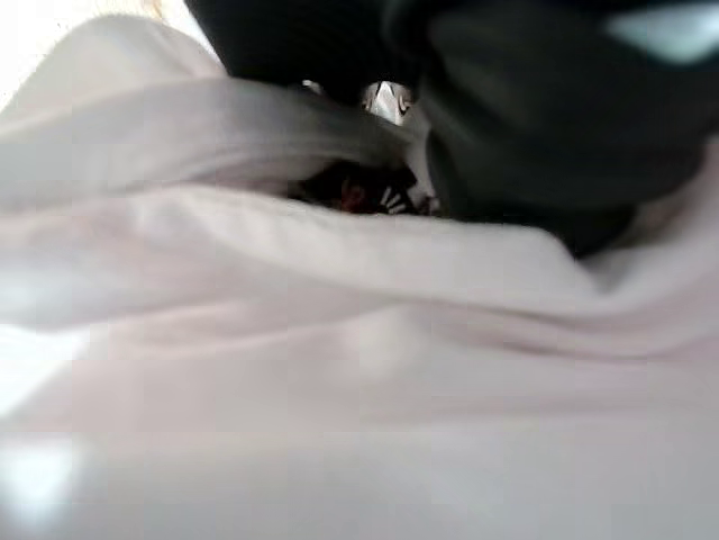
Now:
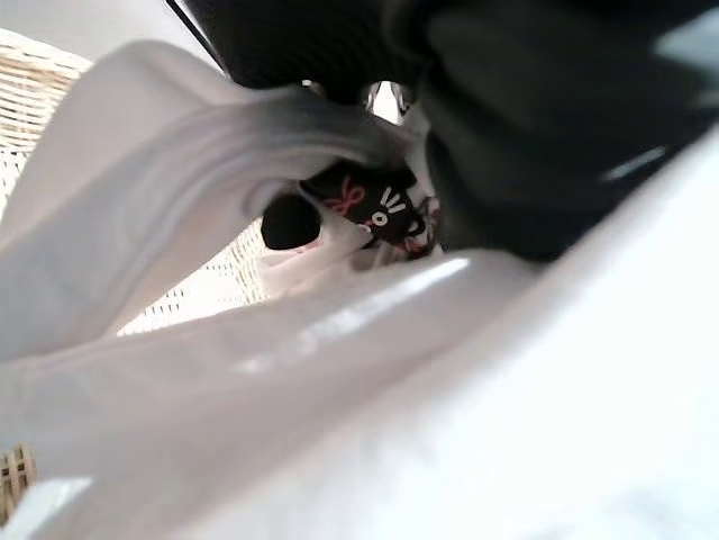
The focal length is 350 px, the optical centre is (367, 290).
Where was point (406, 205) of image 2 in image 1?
moved
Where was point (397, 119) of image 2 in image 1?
moved
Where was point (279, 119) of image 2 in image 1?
moved
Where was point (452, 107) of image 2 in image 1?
on the gripper
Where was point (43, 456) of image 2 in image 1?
out of view
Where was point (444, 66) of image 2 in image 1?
on the gripper
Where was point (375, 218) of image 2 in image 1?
moved
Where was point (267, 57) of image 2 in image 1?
on the gripper
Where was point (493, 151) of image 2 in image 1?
on the gripper
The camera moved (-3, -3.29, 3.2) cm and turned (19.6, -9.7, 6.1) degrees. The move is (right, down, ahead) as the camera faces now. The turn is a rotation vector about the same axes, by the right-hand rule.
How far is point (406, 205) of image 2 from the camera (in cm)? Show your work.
Match in image 1: it moved, so can't triangulate
Estimated depth ~ 9.8 cm
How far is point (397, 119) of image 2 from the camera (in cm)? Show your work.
Match in image 1: it moved, so can't triangulate
Estimated depth ~ 9.1 cm
